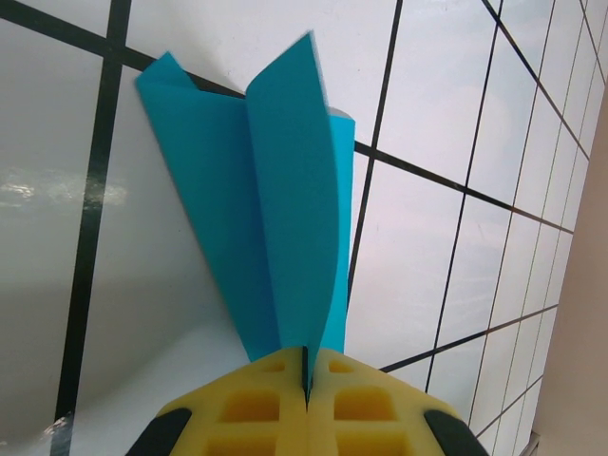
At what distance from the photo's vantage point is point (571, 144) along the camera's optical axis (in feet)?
1.341

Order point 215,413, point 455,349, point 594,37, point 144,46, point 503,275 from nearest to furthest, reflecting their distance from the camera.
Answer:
point 215,413, point 144,46, point 455,349, point 503,275, point 594,37

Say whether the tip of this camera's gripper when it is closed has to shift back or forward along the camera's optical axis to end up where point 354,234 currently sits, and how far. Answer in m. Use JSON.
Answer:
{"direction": "forward", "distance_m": 0.058}

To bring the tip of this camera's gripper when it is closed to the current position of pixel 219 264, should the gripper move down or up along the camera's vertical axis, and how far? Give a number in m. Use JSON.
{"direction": "up", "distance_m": 0.024}

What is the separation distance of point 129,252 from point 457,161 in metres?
0.181

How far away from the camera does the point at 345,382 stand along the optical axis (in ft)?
0.238

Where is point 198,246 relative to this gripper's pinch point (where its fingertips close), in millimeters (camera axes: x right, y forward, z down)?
(-30, 9, -30)

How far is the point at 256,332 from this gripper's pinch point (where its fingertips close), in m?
0.030

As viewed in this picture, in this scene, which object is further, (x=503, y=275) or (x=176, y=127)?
(x=503, y=275)

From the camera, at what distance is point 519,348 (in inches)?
15.32

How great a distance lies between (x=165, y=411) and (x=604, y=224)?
2.113ft

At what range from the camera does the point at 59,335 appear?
81mm

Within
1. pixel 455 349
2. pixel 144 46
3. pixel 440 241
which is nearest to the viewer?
pixel 144 46

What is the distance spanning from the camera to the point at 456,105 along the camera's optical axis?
197 millimetres

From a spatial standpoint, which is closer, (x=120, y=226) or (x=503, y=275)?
(x=120, y=226)

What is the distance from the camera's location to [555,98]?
335 mm

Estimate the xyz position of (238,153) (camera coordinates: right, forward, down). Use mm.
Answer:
(-17, 104, -21)

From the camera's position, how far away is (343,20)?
0.127 metres

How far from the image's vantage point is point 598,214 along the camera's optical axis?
20.75 inches

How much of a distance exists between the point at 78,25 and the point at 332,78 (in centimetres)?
7.8

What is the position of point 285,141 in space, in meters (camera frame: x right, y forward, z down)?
(-0.004, 0.081, -0.019)

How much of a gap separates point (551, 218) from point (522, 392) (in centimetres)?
21.0

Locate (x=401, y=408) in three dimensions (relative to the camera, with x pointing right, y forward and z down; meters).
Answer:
(0.017, 0.064, 0.031)

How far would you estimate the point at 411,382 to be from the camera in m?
0.214

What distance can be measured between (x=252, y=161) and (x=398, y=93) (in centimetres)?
8.4

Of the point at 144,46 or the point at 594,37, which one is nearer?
the point at 144,46

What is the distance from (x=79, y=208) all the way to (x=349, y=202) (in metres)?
0.092
